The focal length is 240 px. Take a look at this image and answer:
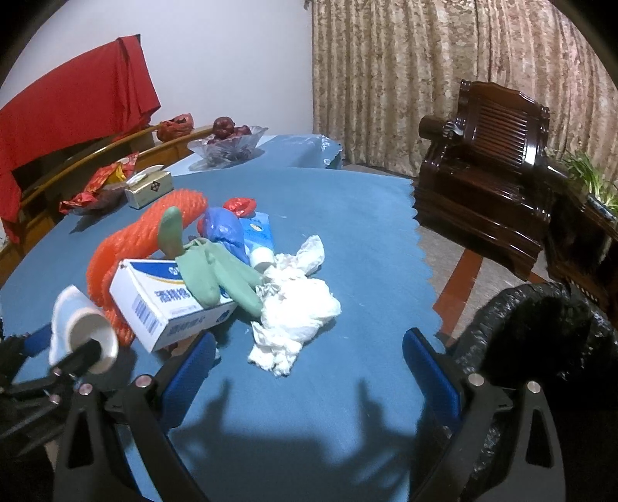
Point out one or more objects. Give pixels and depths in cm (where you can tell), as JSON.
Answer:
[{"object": "black bin bag", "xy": [540, 328]}, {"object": "white box", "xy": [165, 309], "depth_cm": 11.6}]

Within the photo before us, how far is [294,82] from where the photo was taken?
6.163 ft

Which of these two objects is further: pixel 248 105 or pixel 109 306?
pixel 248 105

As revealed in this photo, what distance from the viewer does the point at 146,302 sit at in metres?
0.111

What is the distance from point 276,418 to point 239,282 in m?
0.119

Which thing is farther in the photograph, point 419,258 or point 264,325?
point 419,258

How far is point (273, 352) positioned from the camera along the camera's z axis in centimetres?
17.4

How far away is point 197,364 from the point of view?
0.291 feet

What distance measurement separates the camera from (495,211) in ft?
2.854

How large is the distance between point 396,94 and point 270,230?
2078mm

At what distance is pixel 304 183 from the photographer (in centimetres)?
44.4

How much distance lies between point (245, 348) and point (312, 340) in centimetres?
5.8

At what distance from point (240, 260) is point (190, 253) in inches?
2.28

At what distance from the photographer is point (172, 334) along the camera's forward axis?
0.408 ft

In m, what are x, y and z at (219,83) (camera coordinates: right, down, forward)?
(-0.717, -1.446, 1.395)

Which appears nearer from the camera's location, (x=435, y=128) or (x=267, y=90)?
(x=435, y=128)

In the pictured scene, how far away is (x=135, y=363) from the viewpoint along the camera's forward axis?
6.66 inches

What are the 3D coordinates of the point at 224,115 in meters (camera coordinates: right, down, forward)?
(-0.692, -1.220, 1.590)
